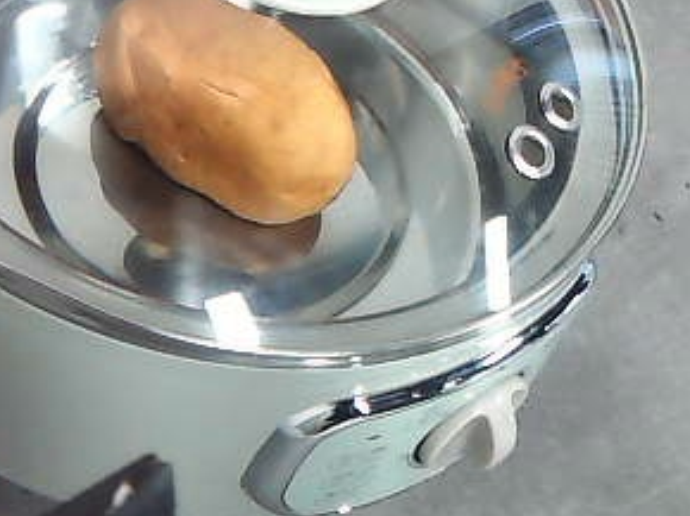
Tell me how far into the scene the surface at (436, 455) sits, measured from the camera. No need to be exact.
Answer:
317 mm
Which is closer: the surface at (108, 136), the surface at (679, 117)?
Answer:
The surface at (108, 136)
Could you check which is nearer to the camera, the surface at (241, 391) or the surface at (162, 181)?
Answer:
The surface at (241, 391)
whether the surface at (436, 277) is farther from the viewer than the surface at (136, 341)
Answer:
Yes
